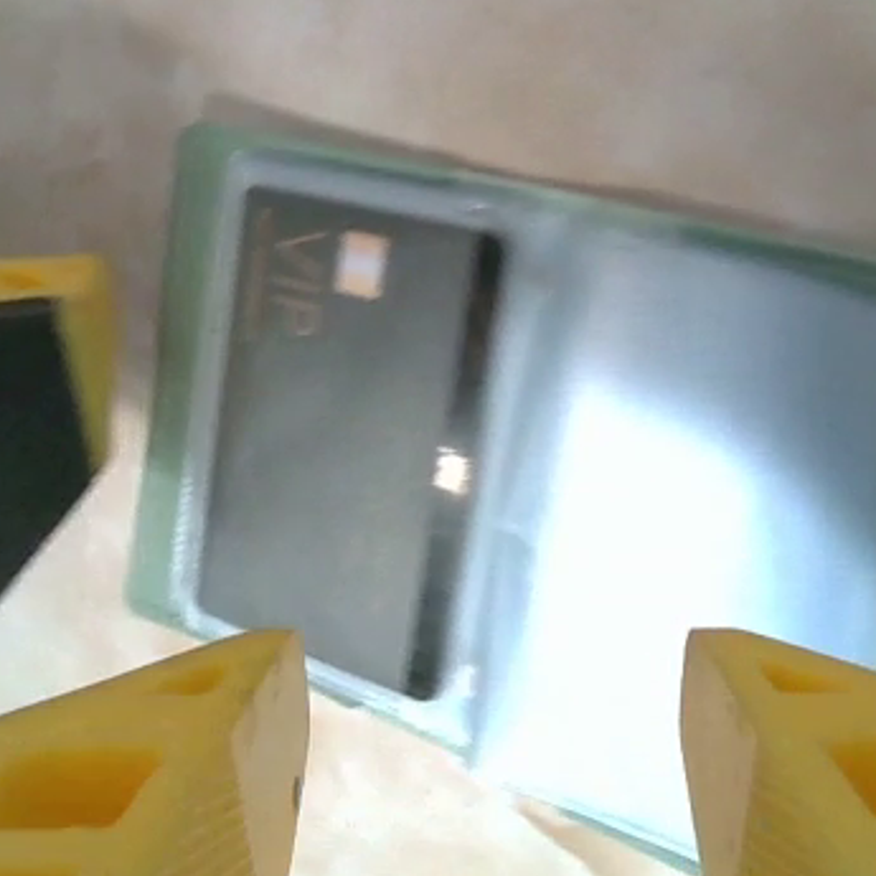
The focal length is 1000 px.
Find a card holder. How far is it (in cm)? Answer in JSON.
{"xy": [613, 468], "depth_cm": 16.2}
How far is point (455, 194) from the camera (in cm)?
17.6
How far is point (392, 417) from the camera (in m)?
0.18
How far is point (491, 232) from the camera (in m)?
0.17
